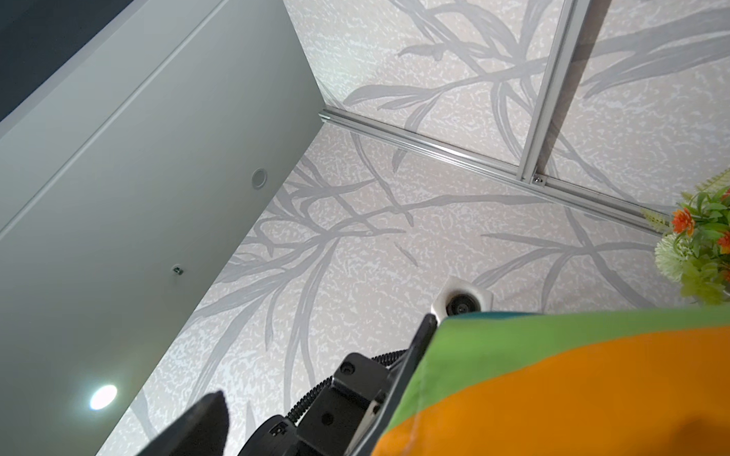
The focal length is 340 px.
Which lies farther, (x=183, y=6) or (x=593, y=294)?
(x=183, y=6)

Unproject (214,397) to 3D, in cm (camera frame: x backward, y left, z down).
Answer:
(-9.6, 3.9, 4.1)

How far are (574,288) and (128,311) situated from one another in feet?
6.996

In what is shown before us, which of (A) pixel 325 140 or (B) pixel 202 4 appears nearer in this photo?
(A) pixel 325 140

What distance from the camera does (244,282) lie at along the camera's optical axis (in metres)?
0.813

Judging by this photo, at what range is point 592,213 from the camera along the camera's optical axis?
2.252 ft

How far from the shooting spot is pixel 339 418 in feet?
0.567

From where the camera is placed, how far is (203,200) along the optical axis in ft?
6.869

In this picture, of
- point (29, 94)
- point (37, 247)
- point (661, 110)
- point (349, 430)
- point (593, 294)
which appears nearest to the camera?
point (349, 430)

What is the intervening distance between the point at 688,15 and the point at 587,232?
0.398 meters

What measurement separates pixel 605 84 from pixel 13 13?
2510mm

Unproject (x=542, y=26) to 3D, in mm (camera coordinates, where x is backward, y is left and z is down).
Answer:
(-473, -260, -276)

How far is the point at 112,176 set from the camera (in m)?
1.643

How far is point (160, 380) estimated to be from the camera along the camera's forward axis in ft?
2.507

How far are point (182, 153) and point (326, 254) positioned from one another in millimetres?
1446

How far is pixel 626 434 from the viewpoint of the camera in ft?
0.190

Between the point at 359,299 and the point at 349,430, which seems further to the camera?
the point at 359,299

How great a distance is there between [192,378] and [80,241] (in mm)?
1280

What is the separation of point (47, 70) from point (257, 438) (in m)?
1.847

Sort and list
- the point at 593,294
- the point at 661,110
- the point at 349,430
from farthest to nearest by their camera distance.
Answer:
the point at 593,294 > the point at 661,110 > the point at 349,430

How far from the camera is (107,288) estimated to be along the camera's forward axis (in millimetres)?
1827

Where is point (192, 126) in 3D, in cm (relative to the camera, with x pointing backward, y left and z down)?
(-187.4, 88.7, -50.1)

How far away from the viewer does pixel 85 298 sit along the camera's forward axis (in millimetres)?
1755
